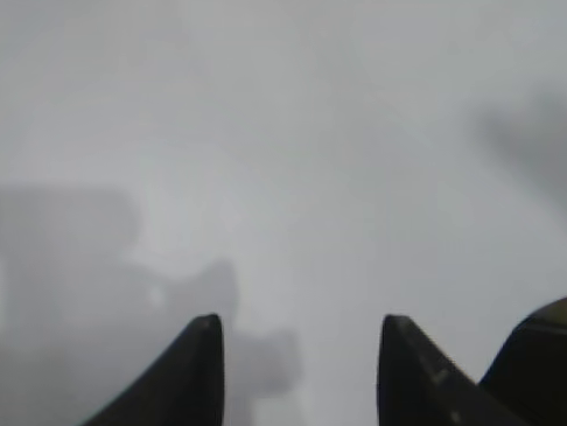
[request] What is the Euclidean distance between the spot at 364,1 and the spot at 146,84? Report lengths in centimeters.
[reply] 12.2 cm
[request] Could you estimate how far the spot at 247,106 is from the camera? Report lengths in centimeters.
[reply] 28.4 cm
[request] How far into the scene is the spot at 146,84, counting from the camera? Report lengths in centimeters.
[reply] 28.7 cm
[request] So how far away from us is the spot at 364,1 in this picture? Report lengths in centimeters.
[reply] 30.2 cm
[request] The spot at 1,287 to the spot at 183,315, how far? Report lengths in centimeters.
[reply] 8.2 cm
[request] How far from the spot at 146,91 is the spot at 247,106? Report lengths in centimeters.
[reply] 5.1 cm
[request] Can you tell how far the spot at 146,91 is from the camera? Report lengths in centimeters.
[reply] 28.6 cm
[request] What's the depth to the spot at 1,287? Report lengths in centimeters.
[reply] 25.7 cm
